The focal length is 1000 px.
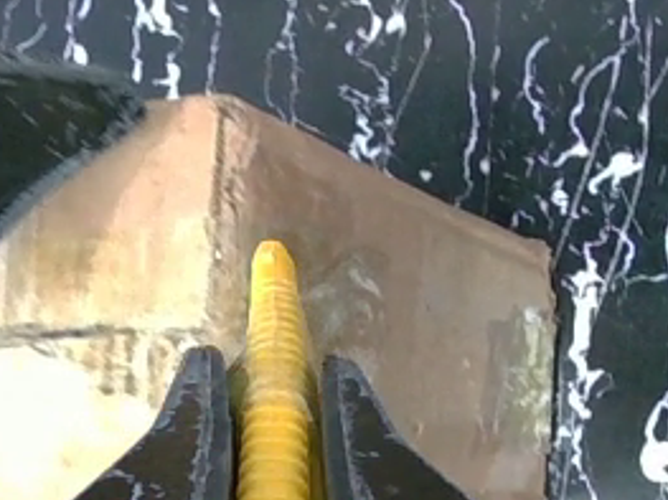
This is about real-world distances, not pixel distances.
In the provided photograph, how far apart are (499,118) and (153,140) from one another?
0.781 ft

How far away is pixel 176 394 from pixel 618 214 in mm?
292

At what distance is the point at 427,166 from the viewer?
0.431 meters

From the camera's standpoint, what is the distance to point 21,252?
0.220 m

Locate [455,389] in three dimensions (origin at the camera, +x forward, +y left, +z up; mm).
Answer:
(298, -36, -42)

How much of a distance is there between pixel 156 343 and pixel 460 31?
27.6 centimetres

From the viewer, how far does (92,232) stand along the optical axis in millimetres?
210

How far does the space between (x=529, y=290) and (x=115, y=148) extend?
0.193 metres

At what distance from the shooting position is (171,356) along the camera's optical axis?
0.643ft

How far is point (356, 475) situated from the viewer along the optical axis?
9.8 cm

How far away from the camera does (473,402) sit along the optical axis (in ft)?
1.023

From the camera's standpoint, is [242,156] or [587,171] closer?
[242,156]

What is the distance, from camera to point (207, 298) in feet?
0.639

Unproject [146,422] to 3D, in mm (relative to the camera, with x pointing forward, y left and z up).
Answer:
(199, 38, -35)

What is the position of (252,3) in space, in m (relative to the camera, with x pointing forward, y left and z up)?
(0.494, 0.041, 0.122)

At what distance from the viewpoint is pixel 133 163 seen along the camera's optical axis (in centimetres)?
20.8

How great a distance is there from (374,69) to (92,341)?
27.4 cm

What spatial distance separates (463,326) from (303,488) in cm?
19.8

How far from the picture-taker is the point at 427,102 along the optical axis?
17.16 inches
